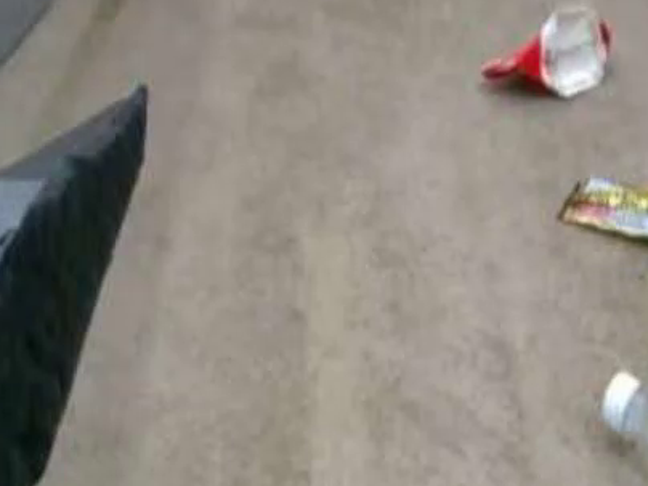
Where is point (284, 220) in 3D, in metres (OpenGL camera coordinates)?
(-0.036, 0.018, -0.803)

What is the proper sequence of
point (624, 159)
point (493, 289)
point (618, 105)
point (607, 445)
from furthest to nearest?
point (618, 105) > point (624, 159) > point (493, 289) > point (607, 445)

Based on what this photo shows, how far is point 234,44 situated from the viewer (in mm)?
1098

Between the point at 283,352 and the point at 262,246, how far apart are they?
126 mm

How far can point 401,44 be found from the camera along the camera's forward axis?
104.9 cm

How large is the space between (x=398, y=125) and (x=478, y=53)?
175 millimetres

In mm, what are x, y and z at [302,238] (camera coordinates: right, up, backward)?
(-18, 5, -779)

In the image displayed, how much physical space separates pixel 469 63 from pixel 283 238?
354 millimetres

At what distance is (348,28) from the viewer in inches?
43.19

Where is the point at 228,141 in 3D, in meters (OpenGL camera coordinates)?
(-0.107, 0.089, -0.920)

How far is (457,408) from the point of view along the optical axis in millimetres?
610

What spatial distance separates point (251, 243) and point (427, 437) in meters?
0.264

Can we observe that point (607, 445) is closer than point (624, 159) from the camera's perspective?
Yes

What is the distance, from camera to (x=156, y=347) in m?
0.695

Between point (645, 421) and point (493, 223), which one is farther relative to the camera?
point (493, 223)

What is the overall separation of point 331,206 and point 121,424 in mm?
272

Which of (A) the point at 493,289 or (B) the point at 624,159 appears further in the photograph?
(B) the point at 624,159

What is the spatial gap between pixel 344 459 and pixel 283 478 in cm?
4.5

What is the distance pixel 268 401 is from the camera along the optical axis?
2.096ft

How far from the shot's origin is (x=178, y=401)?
0.648 metres

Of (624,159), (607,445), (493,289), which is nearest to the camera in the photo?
(607,445)

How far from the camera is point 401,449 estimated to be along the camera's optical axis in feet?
1.937

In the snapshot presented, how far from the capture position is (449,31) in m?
1.067
